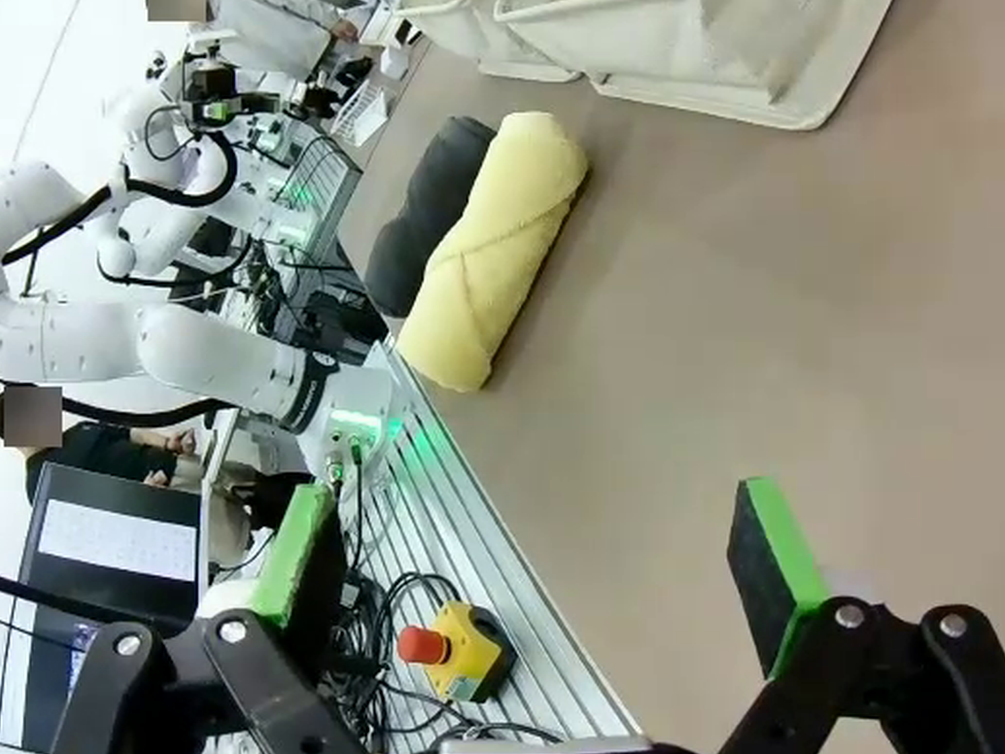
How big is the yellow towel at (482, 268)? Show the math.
Real span ≈ 21.8 cm
Edges: (429, 378), (555, 119)
Apparent span = √((555 - 429)² + (378 - 119)²) = 288 px
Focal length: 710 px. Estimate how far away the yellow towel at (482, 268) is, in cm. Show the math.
Distance = focal length × real span / apparent span = 710 × 21.8 / 288 = 53.7 cm
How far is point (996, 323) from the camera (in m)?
0.256
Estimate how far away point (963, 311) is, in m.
0.271
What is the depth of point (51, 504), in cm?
102.9
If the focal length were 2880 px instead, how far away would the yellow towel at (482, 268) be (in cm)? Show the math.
Distance = focal length × real span / apparent span = 2880 × 21.8 / 288 = 218.0 cm
